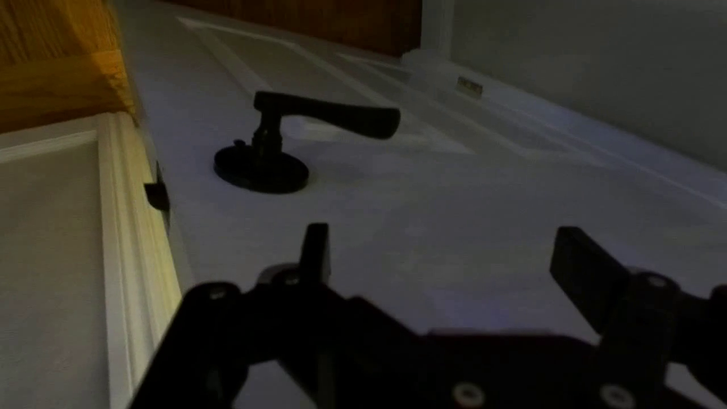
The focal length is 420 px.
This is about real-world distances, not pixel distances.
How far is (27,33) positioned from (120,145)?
312 mm

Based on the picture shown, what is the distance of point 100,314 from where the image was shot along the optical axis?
1.734 ft

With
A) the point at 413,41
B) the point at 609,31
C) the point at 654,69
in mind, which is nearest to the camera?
the point at 654,69

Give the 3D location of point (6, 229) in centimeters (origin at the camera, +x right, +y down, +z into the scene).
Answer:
(-59.0, 3.8, 68.4)

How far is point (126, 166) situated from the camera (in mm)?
823

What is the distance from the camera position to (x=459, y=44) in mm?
1228

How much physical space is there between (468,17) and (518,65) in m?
0.233

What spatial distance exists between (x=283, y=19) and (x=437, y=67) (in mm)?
462

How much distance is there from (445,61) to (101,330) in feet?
3.685

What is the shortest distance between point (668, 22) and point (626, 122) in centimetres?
18.5

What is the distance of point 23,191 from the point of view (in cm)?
77.8

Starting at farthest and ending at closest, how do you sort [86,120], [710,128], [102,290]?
[86,120] > [710,128] > [102,290]

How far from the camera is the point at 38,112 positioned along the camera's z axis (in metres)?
0.977

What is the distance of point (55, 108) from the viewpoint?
99.1cm

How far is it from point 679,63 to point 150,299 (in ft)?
3.018

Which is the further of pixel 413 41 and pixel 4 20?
pixel 413 41

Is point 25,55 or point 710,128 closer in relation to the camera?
point 710,128

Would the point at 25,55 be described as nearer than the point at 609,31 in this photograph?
No

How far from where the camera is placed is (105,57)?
99.0 centimetres

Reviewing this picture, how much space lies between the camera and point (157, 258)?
1.989 ft

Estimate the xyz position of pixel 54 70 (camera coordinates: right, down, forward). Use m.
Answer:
(-0.713, -0.310, 0.954)

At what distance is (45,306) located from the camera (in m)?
0.544

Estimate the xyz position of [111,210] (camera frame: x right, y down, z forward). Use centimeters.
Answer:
(-42.7, 0.8, 69.9)
